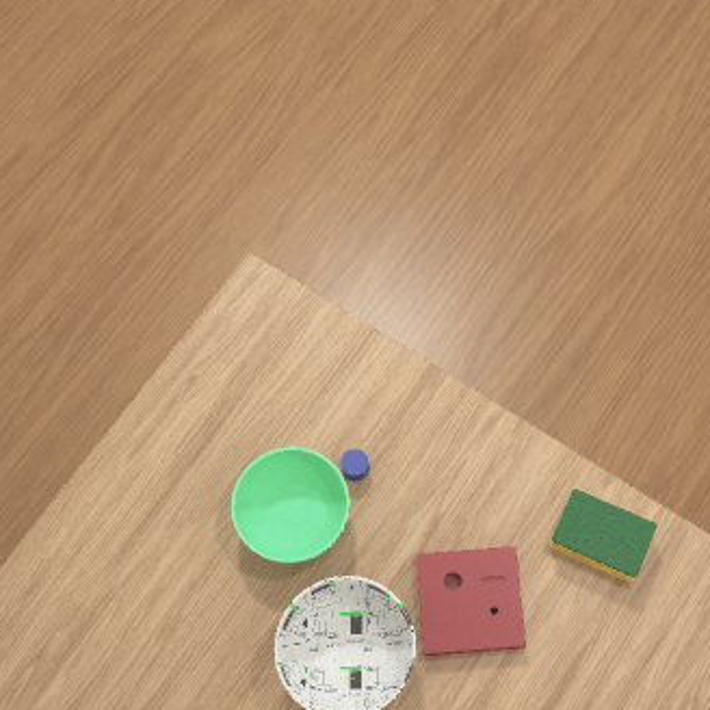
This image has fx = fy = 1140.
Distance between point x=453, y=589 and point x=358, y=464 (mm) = 160
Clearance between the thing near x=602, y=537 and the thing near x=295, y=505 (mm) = 204
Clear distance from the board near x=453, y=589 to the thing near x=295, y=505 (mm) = 77
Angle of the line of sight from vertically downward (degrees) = 22
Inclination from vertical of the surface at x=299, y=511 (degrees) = 90
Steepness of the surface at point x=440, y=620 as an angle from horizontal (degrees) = 0
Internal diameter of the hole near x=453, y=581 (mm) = 18
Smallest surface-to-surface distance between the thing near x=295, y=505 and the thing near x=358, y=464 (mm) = 10
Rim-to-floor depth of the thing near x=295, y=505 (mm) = 44
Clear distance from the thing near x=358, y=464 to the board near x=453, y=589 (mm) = 100
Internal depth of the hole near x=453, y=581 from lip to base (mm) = 11
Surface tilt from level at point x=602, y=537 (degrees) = 0
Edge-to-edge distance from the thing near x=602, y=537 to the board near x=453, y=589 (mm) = 35
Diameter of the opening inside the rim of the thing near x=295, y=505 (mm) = 111
